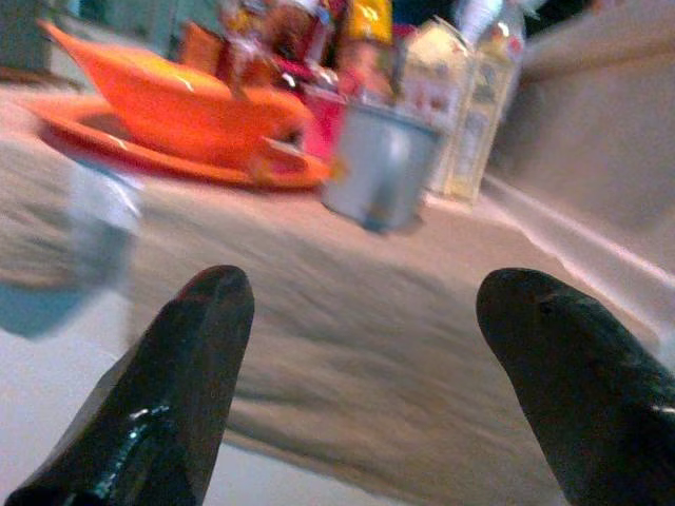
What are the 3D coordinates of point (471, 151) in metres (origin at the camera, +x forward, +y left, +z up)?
(0.556, -0.176, 0.125)

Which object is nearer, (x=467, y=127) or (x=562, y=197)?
(x=562, y=197)

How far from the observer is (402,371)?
0.901 feet

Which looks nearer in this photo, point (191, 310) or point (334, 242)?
point (191, 310)

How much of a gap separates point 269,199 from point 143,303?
10.2cm

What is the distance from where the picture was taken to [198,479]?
6.7 cm

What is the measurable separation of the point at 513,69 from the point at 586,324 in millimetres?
546

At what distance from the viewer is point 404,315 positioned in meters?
0.260

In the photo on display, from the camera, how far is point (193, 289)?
0.269 ft

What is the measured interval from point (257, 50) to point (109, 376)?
657mm

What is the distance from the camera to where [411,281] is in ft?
0.827

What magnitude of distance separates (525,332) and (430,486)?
11.17 inches

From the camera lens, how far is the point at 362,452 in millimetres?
307

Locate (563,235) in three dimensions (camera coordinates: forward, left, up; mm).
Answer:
(412, -220, 10)

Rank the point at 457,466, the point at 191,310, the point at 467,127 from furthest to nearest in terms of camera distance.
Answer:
the point at 467,127, the point at 457,466, the point at 191,310

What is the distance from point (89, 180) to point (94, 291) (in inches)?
3.43

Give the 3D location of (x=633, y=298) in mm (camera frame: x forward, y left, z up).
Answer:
(294, -206, -37)

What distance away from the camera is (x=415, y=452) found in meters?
0.301

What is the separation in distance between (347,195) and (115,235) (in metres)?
0.153

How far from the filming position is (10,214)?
10.10 inches

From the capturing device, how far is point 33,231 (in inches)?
10.26

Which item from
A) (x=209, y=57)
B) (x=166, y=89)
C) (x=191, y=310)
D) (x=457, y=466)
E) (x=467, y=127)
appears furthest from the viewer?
(x=209, y=57)
